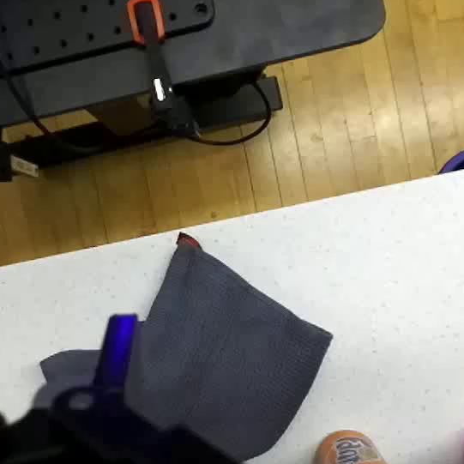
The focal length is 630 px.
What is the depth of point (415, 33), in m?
1.47
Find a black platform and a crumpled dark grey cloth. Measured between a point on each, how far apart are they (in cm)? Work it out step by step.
Black platform: pixel (51, 73), depth ≈ 55.3 cm
Crumpled dark grey cloth: pixel (228, 349), depth ≈ 55.0 cm
Offset in the image plane ≈ 28.9 cm
Depth offset = 55.3 − 55.0 = 0.3 cm
Straight-line distance = √(offset in the image plane² + depth offset²) = √(28.9² + 0.3²) = 28.9 cm
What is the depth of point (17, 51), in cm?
54.3
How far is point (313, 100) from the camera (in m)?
1.49
